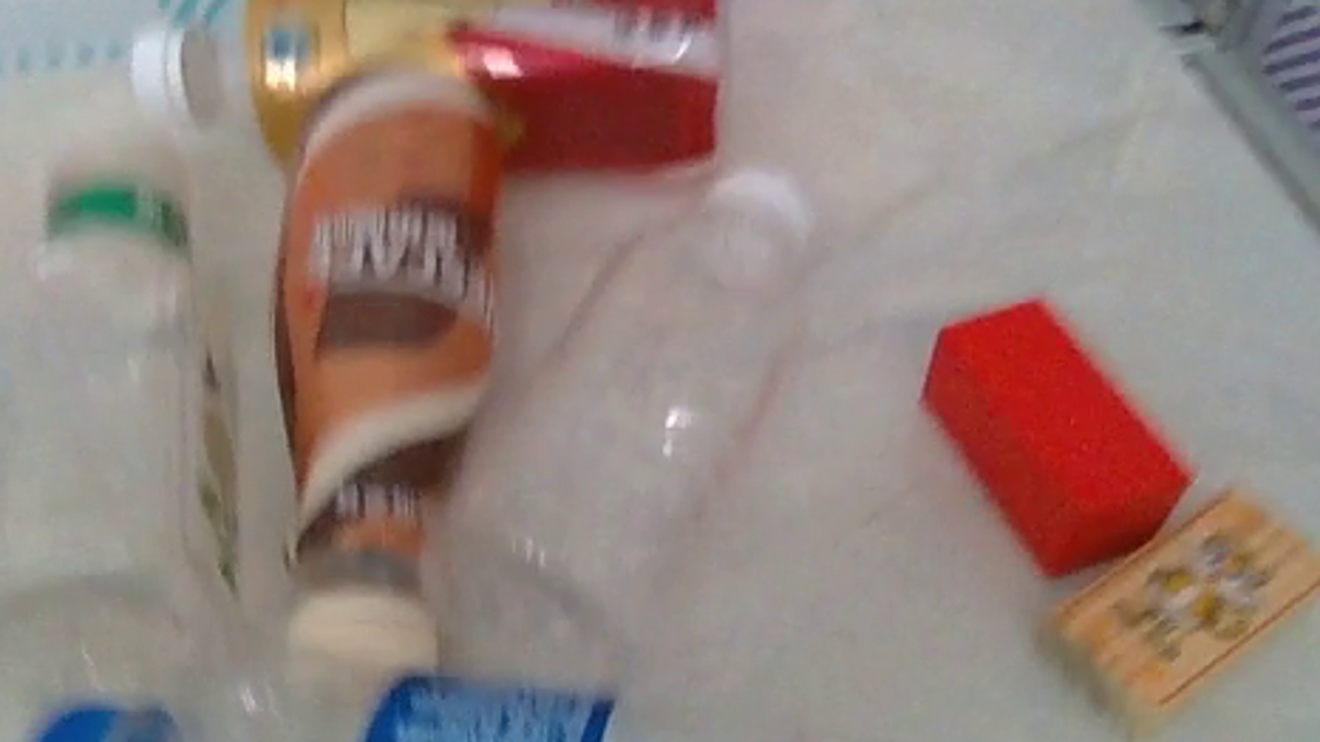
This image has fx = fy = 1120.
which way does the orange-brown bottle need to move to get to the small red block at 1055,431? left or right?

right

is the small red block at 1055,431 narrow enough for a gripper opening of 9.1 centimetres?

yes

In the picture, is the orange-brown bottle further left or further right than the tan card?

left

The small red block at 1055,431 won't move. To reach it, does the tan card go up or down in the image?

up

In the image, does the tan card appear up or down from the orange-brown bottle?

down

